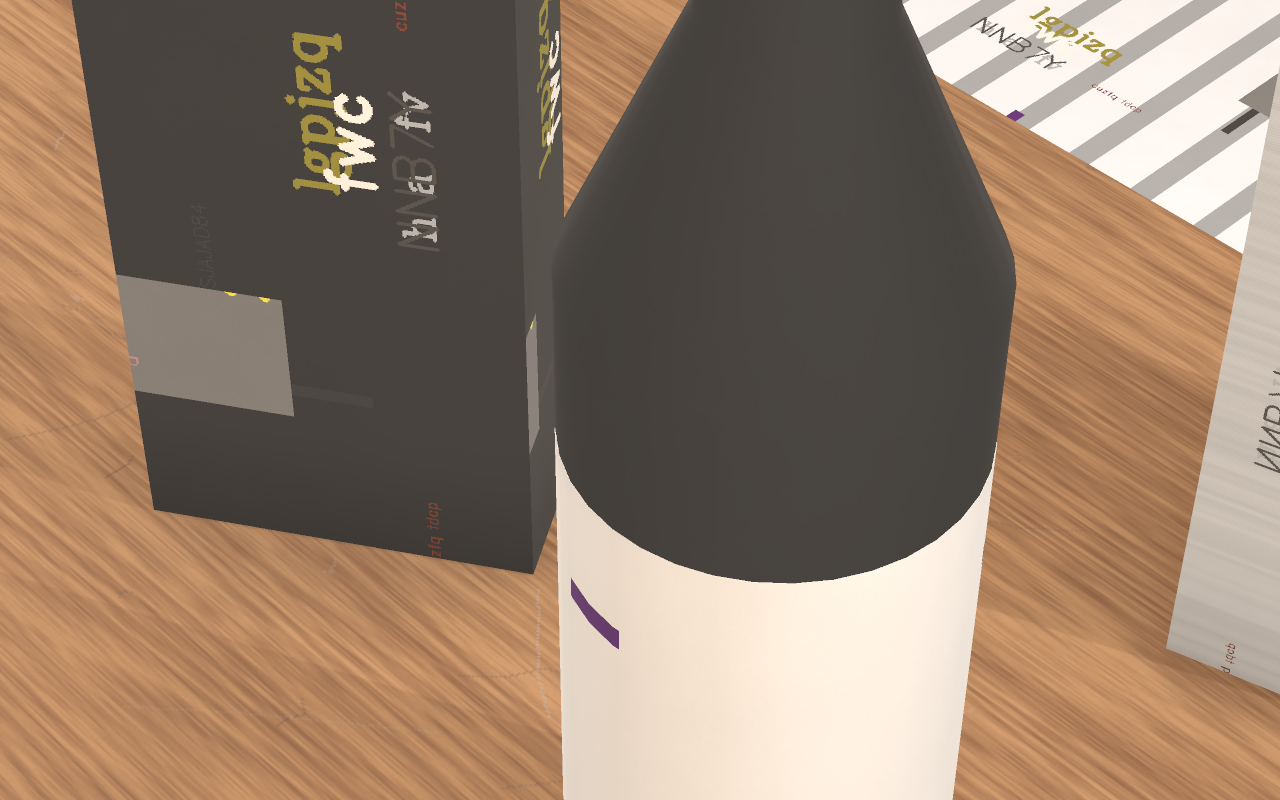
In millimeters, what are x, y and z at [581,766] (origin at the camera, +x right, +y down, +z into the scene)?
(-11, 68, 525)

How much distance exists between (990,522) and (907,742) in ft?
0.610

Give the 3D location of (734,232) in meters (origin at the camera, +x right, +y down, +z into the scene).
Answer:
(0.014, -0.025, 0.427)

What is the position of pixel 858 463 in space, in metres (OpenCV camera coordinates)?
(0.034, 0.010, 0.444)

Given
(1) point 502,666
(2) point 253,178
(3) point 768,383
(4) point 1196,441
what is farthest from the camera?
(4) point 1196,441

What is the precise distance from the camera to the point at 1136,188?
1795mm

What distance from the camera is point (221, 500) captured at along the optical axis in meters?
0.674

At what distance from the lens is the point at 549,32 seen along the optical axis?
59.0 cm

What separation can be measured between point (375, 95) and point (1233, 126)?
1343 millimetres

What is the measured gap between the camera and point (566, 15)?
2.730 feet

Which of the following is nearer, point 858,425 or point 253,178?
point 858,425

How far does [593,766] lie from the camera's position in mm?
518

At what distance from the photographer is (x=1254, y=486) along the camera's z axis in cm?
60.6

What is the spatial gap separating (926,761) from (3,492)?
0.274 metres

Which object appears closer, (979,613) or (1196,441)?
(979,613)

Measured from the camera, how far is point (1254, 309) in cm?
57.6

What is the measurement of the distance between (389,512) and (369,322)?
2.33 inches

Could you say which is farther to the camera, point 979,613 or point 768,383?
point 979,613

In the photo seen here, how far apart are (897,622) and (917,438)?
0.043m

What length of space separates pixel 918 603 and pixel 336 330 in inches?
7.70

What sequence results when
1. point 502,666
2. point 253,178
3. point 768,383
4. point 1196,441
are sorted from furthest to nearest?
1. point 1196,441
2. point 502,666
3. point 253,178
4. point 768,383

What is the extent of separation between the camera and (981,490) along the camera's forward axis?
47.6cm

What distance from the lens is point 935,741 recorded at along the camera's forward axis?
0.510 meters
